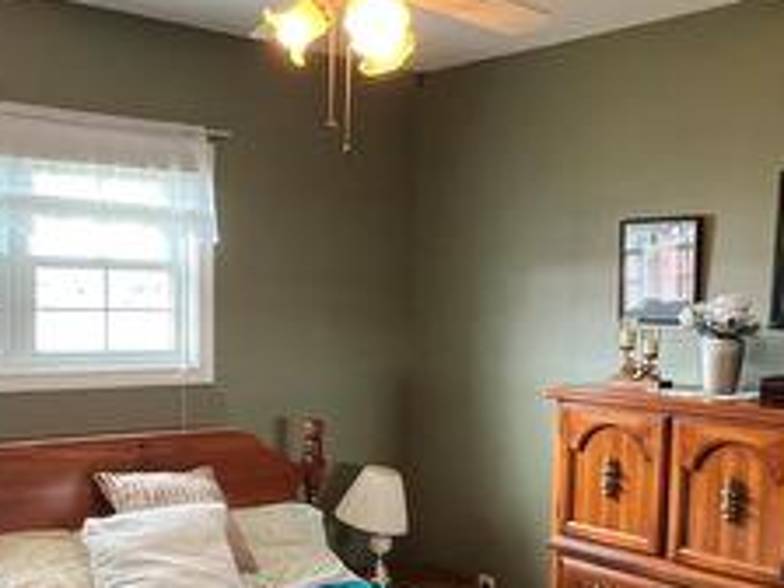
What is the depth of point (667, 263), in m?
3.463
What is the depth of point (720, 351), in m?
3.047
